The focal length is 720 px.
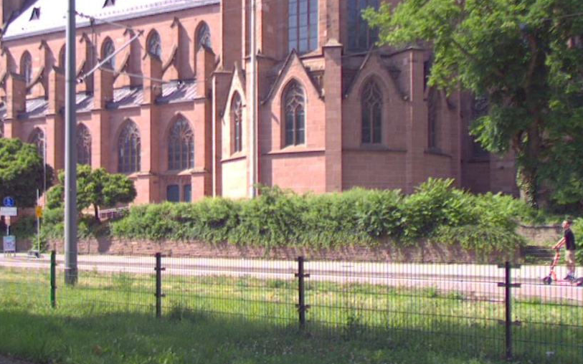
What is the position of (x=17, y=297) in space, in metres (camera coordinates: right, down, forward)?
(-6.13, 2.51, 15.26)

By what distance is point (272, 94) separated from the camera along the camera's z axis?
1698 inches

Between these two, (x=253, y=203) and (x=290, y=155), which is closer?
(x=253, y=203)

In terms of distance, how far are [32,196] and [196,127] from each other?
560 inches

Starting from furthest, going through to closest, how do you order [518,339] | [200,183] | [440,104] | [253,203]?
[200,183] > [440,104] > [253,203] > [518,339]

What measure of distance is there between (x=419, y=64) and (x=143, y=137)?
79.2 ft

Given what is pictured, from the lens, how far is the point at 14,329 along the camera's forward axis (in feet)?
29.3

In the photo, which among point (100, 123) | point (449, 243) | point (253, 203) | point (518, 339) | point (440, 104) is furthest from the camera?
point (100, 123)

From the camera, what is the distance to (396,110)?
1688 inches

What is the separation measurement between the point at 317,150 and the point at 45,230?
18.6 meters

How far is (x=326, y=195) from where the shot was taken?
41207 millimetres

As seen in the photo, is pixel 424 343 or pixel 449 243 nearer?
pixel 424 343

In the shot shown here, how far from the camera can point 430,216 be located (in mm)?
31751

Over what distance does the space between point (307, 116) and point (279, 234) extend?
9.37 meters

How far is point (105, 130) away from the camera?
197 feet

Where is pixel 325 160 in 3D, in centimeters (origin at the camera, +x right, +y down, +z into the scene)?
(181, -114, 4138)

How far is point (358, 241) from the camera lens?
1309 inches

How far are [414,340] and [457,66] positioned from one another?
30.4 metres

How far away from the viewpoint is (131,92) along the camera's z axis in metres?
64.1

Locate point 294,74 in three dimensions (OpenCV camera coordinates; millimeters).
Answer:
(38, -6149, 42844)

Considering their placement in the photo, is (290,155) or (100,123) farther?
(100,123)

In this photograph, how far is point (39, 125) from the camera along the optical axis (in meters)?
63.1

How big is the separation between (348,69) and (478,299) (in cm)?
2786
